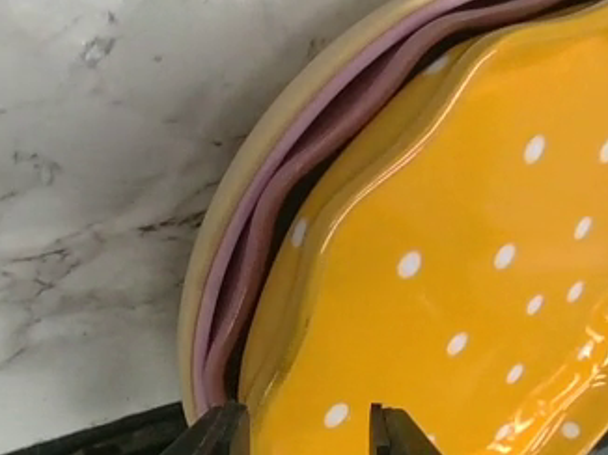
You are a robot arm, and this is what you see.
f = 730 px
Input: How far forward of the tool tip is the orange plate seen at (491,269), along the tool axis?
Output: 7.1 cm
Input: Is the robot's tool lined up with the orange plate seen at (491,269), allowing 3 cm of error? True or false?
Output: False
